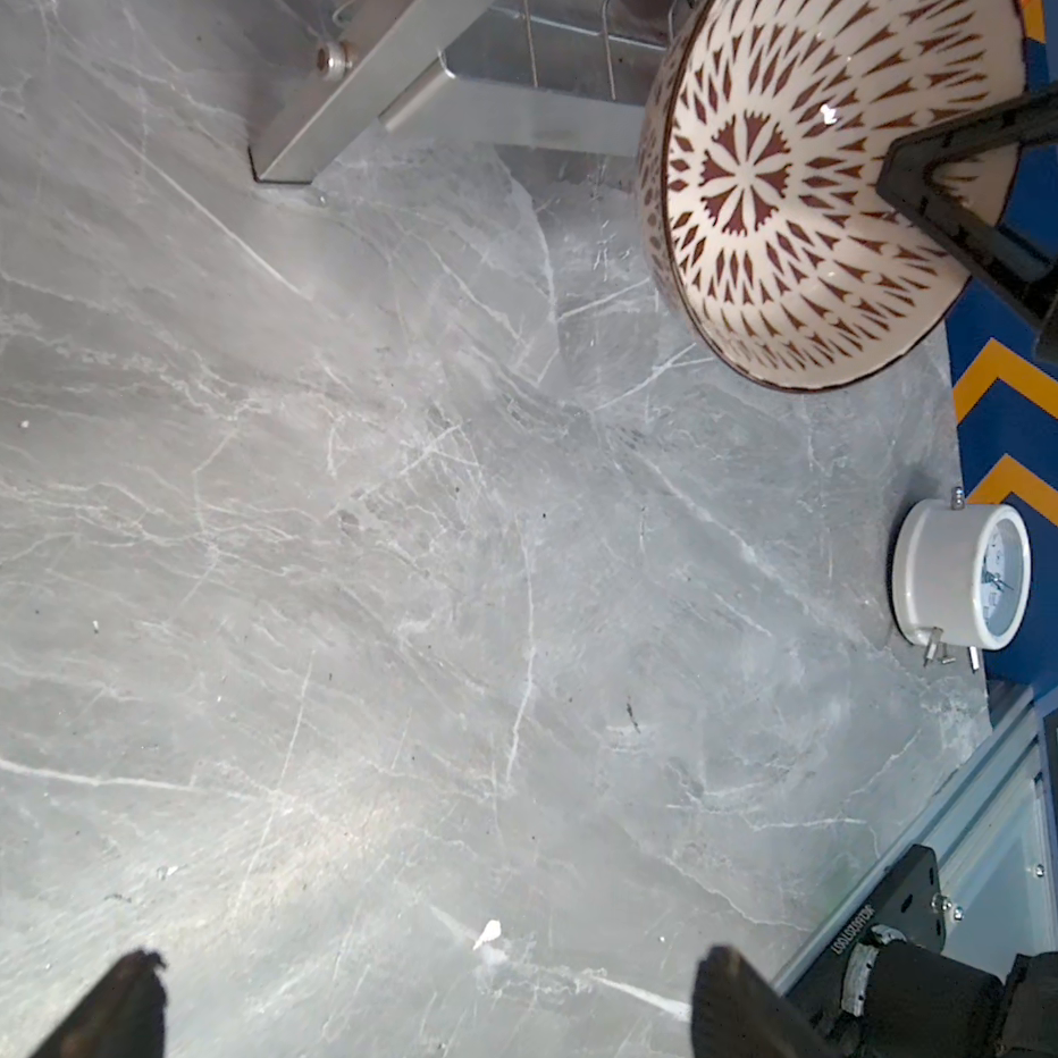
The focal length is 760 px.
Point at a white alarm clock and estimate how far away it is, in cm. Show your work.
Location: (962, 560)
Edges: (953, 643), (968, 506)
Span in pixels = √((968 - 953)² + (643 - 506)²) = 138 px
True span ≈ 7.7 cm
Depth = focal length · true span / span in pixels = 760 · 7.7 / 138 = 42.4 cm
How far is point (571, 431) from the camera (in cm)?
31.2
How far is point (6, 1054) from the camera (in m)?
0.195
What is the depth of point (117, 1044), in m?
0.081
